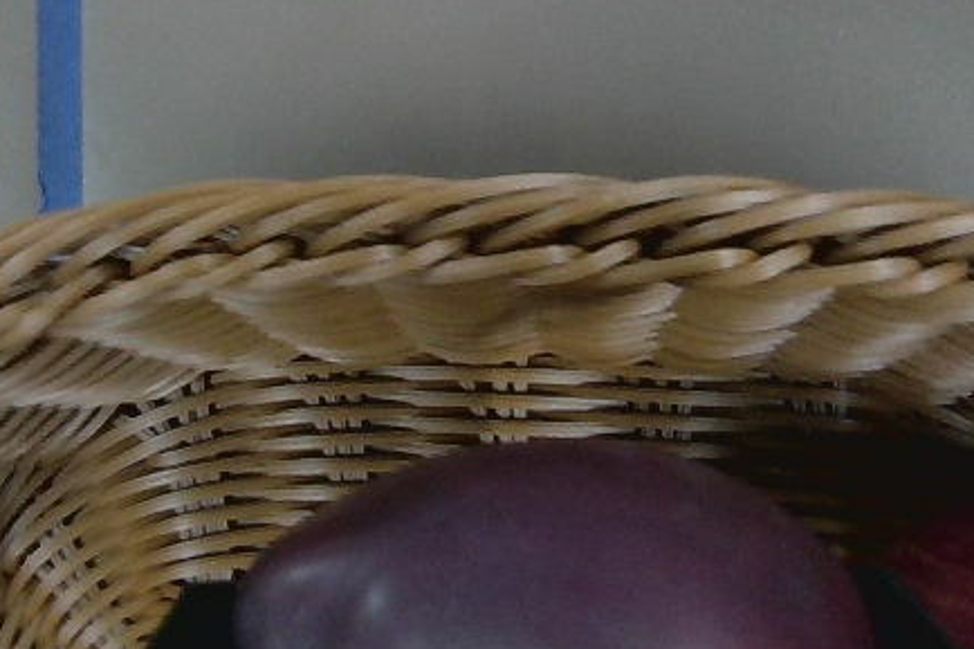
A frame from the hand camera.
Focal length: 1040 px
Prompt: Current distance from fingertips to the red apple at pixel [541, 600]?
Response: about 3.4 centimeters

